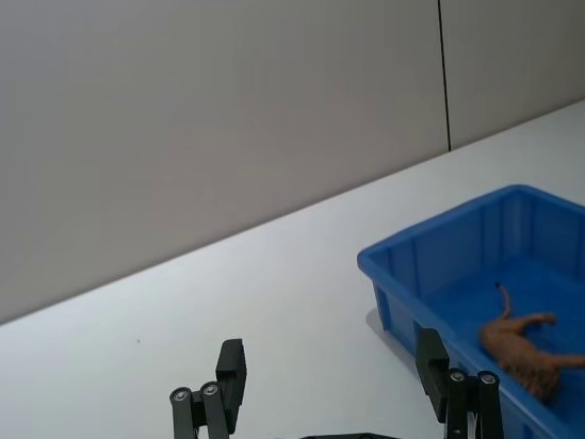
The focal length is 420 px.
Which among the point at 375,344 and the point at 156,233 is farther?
the point at 156,233

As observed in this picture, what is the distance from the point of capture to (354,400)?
0.996ft

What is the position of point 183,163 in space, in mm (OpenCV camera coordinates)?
(-132, -68, 514)

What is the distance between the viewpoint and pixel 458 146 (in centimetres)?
65.9

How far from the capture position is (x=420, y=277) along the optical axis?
0.363 meters

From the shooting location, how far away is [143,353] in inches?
15.74

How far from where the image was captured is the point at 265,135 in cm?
53.9

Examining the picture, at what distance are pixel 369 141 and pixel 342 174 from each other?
0.200 feet

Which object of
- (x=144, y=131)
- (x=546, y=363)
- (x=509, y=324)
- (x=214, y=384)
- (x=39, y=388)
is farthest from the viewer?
(x=144, y=131)

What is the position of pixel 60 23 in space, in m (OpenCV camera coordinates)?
(-0.232, -0.196, 0.419)

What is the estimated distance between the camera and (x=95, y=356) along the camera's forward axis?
0.411m

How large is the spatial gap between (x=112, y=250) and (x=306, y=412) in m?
0.333

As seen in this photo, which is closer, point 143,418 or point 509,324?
point 509,324

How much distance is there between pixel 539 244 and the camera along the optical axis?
0.368 meters

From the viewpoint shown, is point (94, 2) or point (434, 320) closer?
point (434, 320)

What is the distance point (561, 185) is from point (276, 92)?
0.363 m

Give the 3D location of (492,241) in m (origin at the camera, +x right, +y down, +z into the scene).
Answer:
(0.185, 0.020, 0.382)

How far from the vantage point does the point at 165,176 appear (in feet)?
1.678

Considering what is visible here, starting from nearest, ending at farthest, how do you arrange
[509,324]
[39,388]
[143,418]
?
1. [509,324]
2. [143,418]
3. [39,388]

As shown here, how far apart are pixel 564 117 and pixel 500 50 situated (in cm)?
16.0

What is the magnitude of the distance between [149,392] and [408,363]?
21.3 centimetres

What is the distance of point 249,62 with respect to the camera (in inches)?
19.61

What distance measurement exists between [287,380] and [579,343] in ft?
0.712
